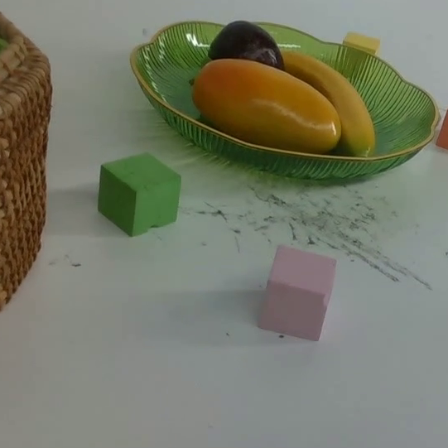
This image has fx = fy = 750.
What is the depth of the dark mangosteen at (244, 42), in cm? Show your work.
Actual size: about 5.4 cm
Edge pixels: (214, 38), (279, 47)
Size in pixels = sqrt((279 - 214)^2 + (47 - 38)^2) = 66 px
Depth = focal length * actual size / size in pixels = 750 * 5.4 / 66 = 61.4 cm
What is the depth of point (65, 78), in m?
0.622
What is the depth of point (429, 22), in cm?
102.1
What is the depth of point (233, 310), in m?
0.432
